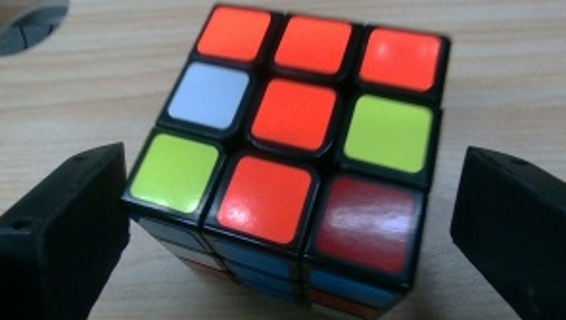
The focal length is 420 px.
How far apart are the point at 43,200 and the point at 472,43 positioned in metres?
0.155

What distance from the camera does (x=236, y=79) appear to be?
0.090 metres

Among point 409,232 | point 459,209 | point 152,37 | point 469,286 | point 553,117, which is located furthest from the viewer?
point 152,37

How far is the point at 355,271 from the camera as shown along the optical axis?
71 millimetres

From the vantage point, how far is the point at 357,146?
0.081 metres

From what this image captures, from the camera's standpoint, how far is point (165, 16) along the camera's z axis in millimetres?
180

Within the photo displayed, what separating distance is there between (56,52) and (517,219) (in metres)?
0.181

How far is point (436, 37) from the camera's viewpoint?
91 mm

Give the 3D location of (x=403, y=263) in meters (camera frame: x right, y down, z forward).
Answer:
(0.019, 0.017, 0.070)

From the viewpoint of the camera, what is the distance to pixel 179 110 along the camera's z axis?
87 mm

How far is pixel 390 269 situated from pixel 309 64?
0.149ft

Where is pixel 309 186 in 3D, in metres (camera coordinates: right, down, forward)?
(0.005, 0.005, 0.078)

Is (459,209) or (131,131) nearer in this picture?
(459,209)

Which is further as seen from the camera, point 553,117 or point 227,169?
point 553,117

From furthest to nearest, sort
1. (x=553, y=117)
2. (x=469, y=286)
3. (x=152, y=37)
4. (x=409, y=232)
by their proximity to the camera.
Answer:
(x=152, y=37), (x=553, y=117), (x=469, y=286), (x=409, y=232)

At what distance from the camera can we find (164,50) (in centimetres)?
17.1

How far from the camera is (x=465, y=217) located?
96mm

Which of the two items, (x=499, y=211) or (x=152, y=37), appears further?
(x=152, y=37)

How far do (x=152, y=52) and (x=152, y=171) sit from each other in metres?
0.113

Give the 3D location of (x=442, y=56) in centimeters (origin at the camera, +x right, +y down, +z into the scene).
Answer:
(3.3, -2.1, 8.8)

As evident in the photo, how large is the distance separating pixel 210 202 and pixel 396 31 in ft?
0.178

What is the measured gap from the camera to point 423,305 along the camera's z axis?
121 mm
